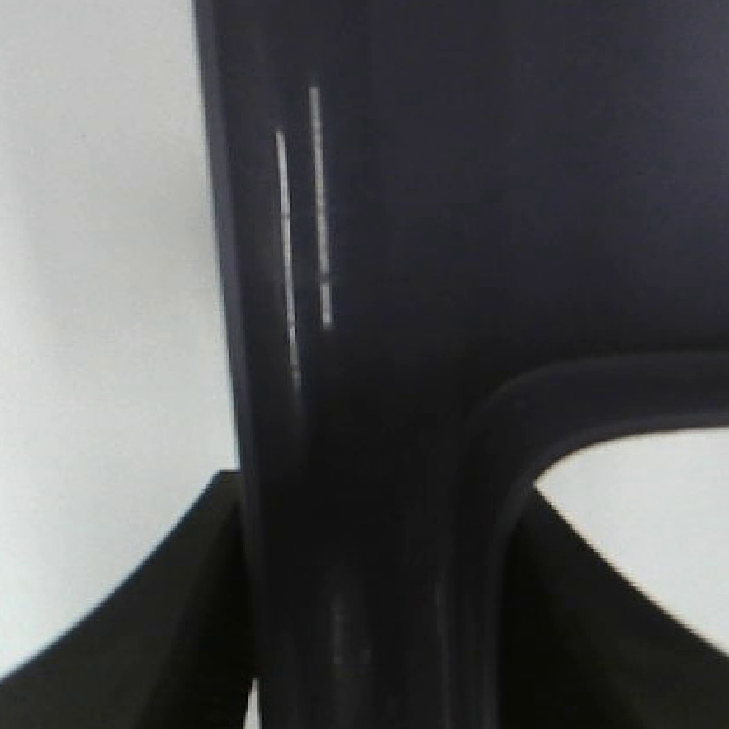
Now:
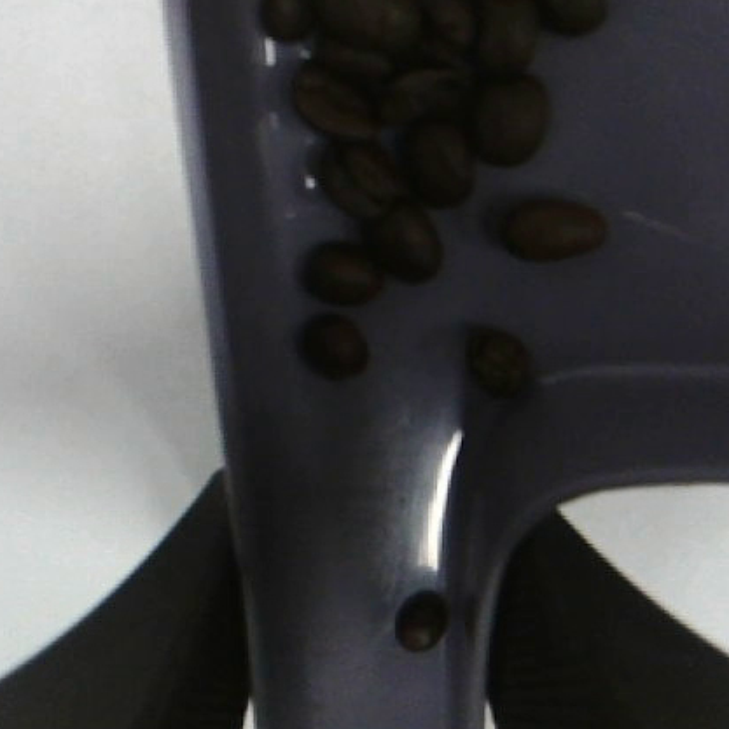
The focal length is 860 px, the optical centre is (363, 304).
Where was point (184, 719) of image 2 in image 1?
on the gripper
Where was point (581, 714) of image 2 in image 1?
on the gripper
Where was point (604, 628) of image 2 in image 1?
on the gripper
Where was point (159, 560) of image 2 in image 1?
on the gripper
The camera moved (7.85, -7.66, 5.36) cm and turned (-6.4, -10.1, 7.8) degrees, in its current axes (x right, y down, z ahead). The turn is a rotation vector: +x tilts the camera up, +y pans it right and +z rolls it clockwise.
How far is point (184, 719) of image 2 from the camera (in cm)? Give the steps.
Match in image 1: it moves with the camera, so can't triangulate
Estimated depth ≈ 7.5 cm
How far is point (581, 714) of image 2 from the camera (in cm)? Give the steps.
Match in image 1: it moves with the camera, so can't triangulate
Estimated depth ≈ 7.3 cm
